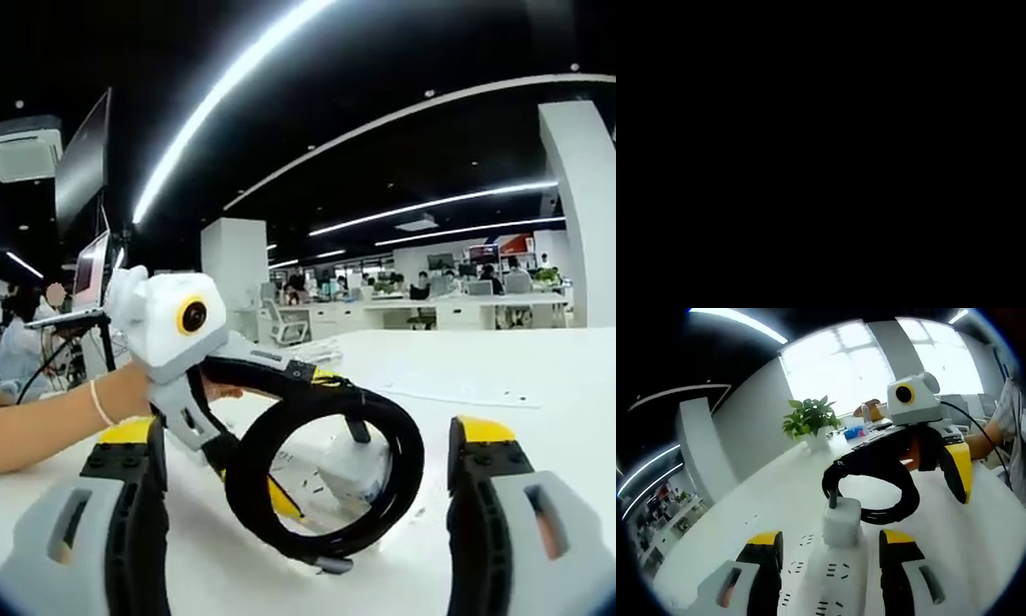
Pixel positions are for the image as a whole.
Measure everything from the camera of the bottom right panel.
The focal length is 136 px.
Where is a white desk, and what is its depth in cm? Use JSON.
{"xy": [766, 501], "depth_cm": 40.4}
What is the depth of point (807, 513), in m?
0.271
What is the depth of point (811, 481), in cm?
41.7
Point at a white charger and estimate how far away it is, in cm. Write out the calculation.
Pixel: (841, 523)
Endpoints: (823, 522), (860, 522)
Apparent size = 860 - 823 = 37 px
True size ≈ 3.6 cm
Depth = focal length · true size / apparent size = 136 · 3.6 / 37 = 13.2 cm
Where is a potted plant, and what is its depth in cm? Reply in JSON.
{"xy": [810, 421], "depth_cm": 72.4}
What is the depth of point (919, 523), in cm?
14.5
